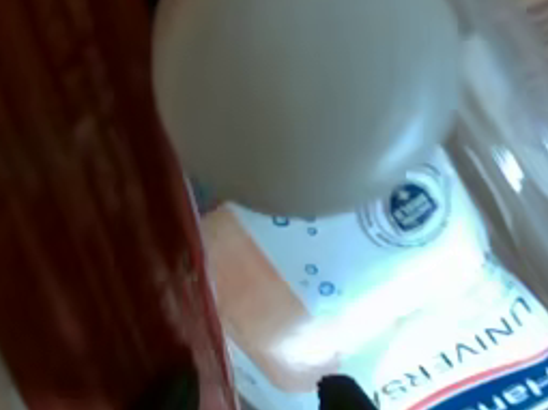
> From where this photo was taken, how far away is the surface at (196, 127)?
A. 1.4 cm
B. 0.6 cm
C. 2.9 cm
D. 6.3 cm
D
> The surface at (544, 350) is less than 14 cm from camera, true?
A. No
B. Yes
A
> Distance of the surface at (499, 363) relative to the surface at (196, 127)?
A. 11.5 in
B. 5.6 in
B
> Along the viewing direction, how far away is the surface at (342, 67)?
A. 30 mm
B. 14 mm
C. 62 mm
C
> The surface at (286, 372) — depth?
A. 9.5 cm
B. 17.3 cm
B
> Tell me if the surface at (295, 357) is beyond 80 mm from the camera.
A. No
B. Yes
B
